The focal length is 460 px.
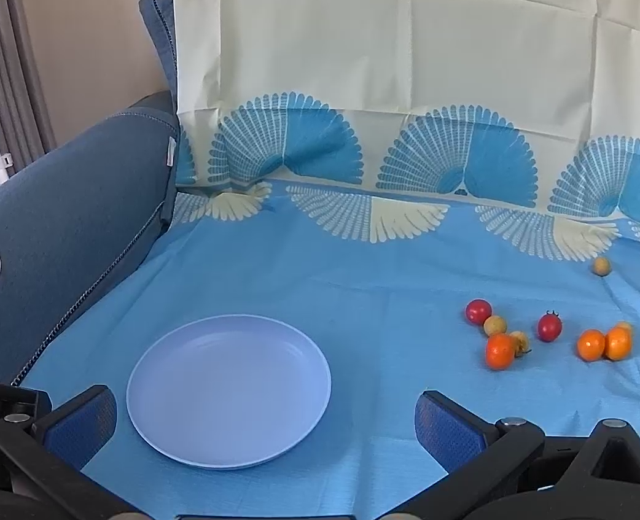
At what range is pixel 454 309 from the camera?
1.713 feet

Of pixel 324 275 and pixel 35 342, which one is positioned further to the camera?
pixel 324 275

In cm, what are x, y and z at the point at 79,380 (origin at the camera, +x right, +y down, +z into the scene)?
(-24.5, 12.3, 41.5)

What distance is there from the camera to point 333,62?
66.1 centimetres

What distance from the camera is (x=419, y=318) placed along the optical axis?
511mm

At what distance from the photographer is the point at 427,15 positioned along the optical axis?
0.61m

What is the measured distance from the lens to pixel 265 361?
0.45m

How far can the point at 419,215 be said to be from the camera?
68.2 centimetres

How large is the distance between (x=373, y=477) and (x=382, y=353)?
148mm

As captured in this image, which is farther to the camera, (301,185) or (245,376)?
(301,185)

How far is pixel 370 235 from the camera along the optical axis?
2.142ft

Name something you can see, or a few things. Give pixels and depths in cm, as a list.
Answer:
- patterned cloth (395,266): 59.4 cm

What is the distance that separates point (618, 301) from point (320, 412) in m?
0.42

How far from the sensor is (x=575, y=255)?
1.969ft

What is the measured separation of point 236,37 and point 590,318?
646 millimetres

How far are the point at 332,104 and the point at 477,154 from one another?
23.9cm

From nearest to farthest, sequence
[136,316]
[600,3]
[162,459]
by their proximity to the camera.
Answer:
1. [162,459]
2. [136,316]
3. [600,3]

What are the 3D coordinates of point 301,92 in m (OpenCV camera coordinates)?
(-0.025, -0.260, 0.683)
